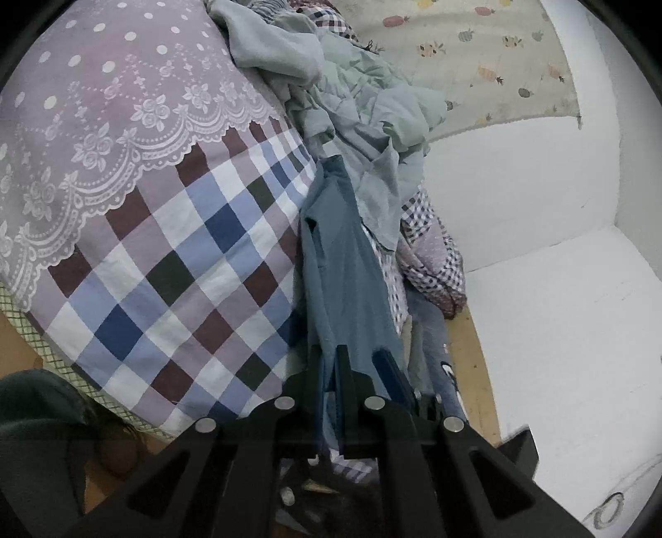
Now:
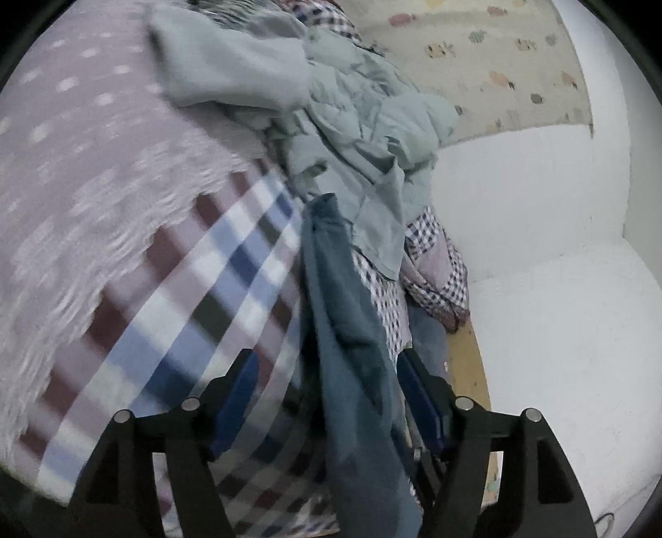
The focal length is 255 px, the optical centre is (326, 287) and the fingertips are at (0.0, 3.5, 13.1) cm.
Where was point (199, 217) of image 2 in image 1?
[252, 134]
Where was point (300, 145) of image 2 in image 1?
[314, 115]
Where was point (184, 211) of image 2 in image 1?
[245, 126]
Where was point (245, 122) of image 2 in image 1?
[276, 90]
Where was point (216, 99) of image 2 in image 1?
[262, 66]
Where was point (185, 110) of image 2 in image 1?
[242, 70]
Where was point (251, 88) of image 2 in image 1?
[287, 60]
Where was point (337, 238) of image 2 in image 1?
[344, 186]
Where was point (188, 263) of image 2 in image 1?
[247, 155]
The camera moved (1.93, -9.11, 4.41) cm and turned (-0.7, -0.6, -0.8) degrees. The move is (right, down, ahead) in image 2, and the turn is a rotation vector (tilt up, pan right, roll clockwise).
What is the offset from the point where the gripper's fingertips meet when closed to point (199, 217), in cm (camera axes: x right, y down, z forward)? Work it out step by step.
Same point in image 1: (252, 134)
Lens distortion: too large to triangulate
Depth by eye ≈ 13.8 cm
Right of the camera ≈ -7.7 cm
Down from the camera ≈ -4.2 cm
Offset = (right, down, depth) - fingertips = (-7.7, -4.2, 13.8) - (0.0, 3.5, 13.1) = (-7.7, -7.7, 0.7) cm
Between the fingers? no
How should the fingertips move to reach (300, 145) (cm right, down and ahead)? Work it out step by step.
Same point in image 1: (314, 115)
Lens distortion: too large to triangulate
Depth by eye ≈ 27.7 cm
Right of the camera ≈ -3.1 cm
Down from the camera ≈ -17.5 cm
Offset = (right, down, depth) - fingertips = (-3.1, -17.5, 27.7) - (0.0, 3.5, 13.1) = (-3.1, -21.0, 14.6) cm
Between the fingers? no
